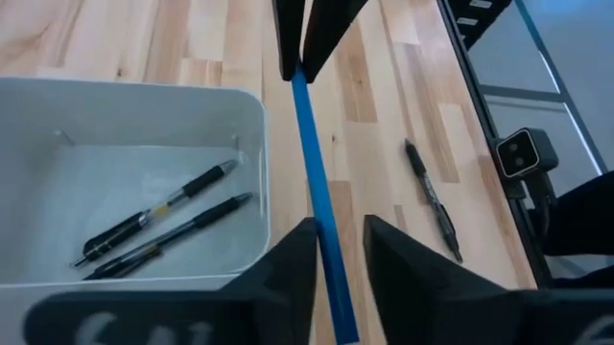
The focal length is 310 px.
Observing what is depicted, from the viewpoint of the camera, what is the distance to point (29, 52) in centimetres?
31.1

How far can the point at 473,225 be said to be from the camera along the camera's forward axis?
12.93 inches

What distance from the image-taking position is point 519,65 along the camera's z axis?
1.884 metres

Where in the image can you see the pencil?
[321, 225]

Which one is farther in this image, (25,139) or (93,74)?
(93,74)

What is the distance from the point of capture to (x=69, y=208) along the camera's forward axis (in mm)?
253

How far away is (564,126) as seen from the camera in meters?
1.723

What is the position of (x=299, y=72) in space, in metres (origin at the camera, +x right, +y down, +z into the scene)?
(-0.005, -0.050, 0.149)

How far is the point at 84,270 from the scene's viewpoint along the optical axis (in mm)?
235

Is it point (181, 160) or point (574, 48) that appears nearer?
point (181, 160)

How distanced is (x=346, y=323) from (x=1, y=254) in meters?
0.263

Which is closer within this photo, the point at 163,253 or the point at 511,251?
the point at 163,253

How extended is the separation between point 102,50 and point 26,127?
0.136 m

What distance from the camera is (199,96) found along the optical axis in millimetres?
243

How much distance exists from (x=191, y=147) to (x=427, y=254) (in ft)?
0.882

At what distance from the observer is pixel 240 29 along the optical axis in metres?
0.383

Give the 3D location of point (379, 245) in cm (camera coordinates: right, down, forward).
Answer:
(1.9, 1.9, 8.6)

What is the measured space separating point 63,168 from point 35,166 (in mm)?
19
